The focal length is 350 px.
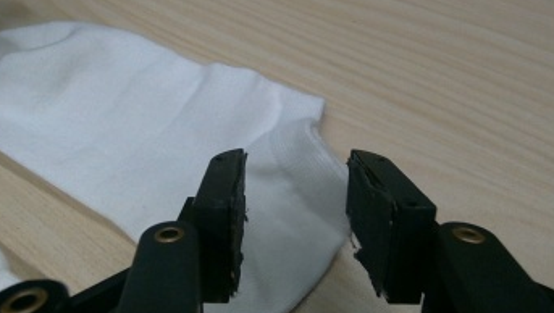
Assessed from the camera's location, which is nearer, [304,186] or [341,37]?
[304,186]

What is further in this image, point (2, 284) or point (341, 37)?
point (341, 37)

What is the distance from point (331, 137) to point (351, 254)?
0.159 ft

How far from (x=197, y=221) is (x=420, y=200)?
0.149 ft

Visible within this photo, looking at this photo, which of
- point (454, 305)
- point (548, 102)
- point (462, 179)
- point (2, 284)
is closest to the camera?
point (454, 305)

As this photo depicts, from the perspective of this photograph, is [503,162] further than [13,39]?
No

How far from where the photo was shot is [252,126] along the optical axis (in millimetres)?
141

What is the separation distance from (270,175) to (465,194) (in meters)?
0.076

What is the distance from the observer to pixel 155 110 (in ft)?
0.491

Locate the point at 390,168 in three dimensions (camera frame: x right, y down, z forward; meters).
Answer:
(0.027, 0.003, 0.087)

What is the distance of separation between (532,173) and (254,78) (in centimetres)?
11.7

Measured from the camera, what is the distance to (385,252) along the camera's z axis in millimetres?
74

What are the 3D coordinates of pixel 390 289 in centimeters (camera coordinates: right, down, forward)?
(2.4, 2.8, 7.5)

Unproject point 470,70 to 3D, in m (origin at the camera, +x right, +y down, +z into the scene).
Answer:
(0.092, -0.041, 0.169)

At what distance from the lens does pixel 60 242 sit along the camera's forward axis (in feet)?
0.387

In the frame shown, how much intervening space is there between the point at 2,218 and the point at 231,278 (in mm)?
102

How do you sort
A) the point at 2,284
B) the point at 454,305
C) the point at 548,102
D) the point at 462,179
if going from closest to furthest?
the point at 454,305 < the point at 2,284 < the point at 462,179 < the point at 548,102

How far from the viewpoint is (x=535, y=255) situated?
0.399 feet

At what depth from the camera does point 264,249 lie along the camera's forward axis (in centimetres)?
11.8

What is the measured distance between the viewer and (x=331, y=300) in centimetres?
11.1

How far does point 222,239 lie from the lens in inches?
2.79

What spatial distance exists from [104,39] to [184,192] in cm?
10.0

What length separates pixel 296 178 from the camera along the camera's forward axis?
4.31 inches
